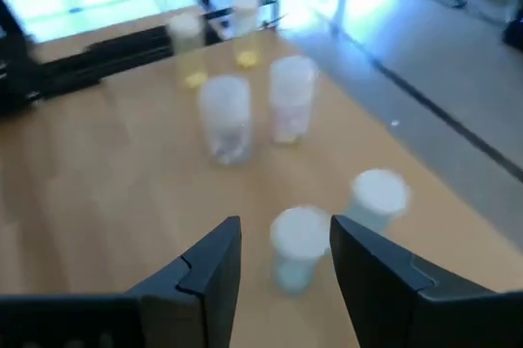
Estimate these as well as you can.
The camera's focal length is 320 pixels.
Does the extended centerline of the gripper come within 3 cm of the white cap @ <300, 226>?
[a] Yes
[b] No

[a] Yes

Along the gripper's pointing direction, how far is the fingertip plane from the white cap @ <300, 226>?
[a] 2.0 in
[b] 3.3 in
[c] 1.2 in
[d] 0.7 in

[c] 1.2 in

